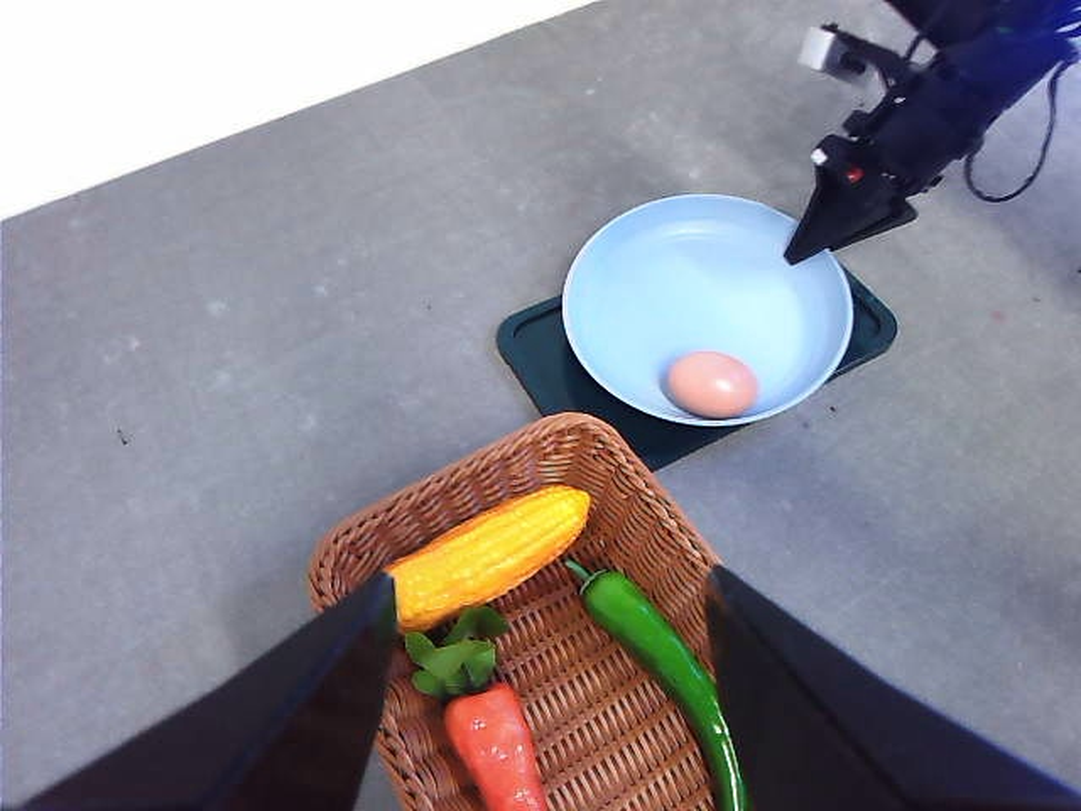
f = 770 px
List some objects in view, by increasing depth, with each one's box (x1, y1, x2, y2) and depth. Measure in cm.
- orange carrot: [444, 683, 547, 811]; 39.0 cm
- brown woven basket: [309, 414, 718, 811]; 42.2 cm
- green chili pepper: [566, 561, 750, 811]; 43.2 cm
- yellow corn: [387, 485, 589, 632]; 43.3 cm
- pink egg: [665, 351, 758, 419]; 51.8 cm
- black tray: [497, 272, 897, 470]; 59.3 cm
- light blue plate: [562, 194, 853, 426]; 62.4 cm

